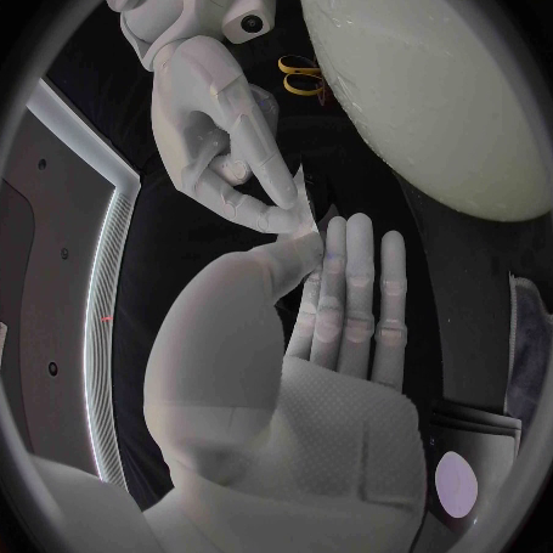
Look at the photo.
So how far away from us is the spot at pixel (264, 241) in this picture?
63.1cm
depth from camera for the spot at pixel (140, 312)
77.6cm
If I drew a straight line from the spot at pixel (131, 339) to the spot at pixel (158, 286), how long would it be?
37.2cm
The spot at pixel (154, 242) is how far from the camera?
84.6cm
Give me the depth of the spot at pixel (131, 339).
76.3cm
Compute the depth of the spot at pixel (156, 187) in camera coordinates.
96.8cm
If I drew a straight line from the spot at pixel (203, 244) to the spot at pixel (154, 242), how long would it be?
42.9cm
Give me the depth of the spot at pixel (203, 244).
71.6cm
